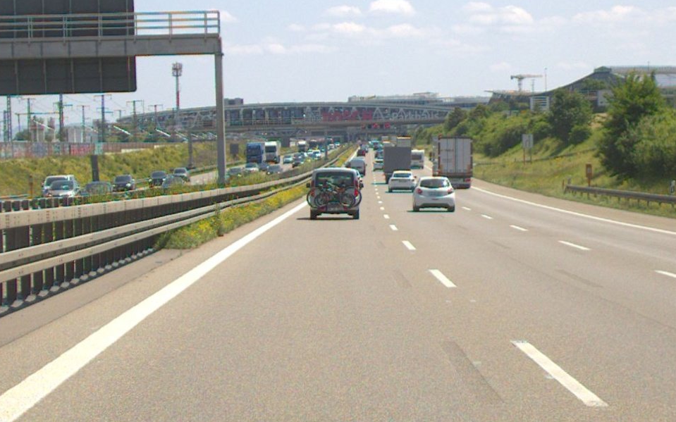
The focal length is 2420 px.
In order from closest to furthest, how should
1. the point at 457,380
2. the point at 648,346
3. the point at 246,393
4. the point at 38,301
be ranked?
1. the point at 246,393
2. the point at 457,380
3. the point at 648,346
4. the point at 38,301

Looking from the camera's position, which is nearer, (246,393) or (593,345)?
(246,393)

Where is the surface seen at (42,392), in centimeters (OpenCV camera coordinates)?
(-211, 129, 1723)

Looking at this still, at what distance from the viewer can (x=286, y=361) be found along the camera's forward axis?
20005 millimetres

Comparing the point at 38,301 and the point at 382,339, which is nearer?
the point at 382,339

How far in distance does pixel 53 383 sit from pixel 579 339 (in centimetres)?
684

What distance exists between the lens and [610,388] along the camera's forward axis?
17670 mm

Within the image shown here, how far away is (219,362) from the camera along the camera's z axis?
20.0 meters

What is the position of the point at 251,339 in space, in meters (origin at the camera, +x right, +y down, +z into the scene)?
(-0.83, 1.22, 23.04)

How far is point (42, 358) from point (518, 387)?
462 centimetres

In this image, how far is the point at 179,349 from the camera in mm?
21576

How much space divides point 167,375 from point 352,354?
2608 mm

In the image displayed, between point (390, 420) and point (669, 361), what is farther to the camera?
point (669, 361)

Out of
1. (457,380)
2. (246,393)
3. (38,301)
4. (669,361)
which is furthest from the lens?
(38,301)

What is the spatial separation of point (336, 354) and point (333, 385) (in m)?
2.89

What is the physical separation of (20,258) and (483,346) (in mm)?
5741

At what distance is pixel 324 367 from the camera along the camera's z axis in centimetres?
1962

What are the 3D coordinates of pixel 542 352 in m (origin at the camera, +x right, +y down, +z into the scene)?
(1.80, 1.24, 21.30)

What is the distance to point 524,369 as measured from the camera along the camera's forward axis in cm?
1954

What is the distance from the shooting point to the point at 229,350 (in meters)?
21.6

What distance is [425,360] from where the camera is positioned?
20.5m

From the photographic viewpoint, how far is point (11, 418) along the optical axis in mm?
15334

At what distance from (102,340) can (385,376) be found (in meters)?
4.49
